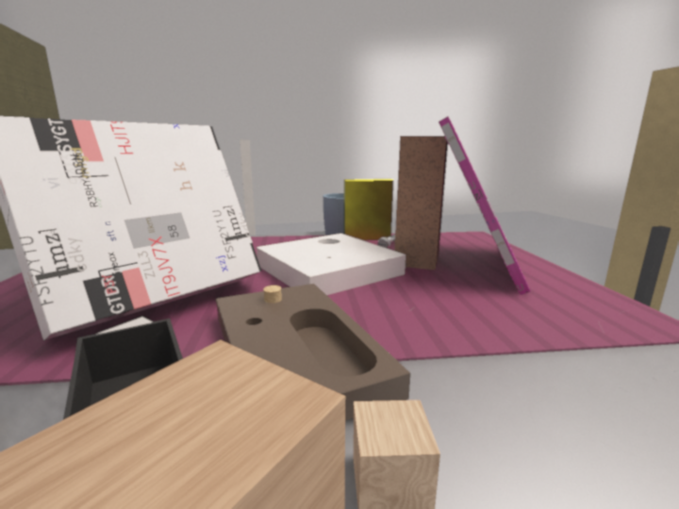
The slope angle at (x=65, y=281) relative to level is 64 degrees.
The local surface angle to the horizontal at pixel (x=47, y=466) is 0 degrees.
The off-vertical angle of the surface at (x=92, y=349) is 0 degrees.
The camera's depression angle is 17 degrees.
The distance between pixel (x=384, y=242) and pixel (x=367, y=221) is 5.5 cm.
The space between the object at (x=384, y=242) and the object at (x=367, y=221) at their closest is 0.7 cm.
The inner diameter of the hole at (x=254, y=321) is 1.1 cm.
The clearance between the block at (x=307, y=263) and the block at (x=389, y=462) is 16.5 cm.
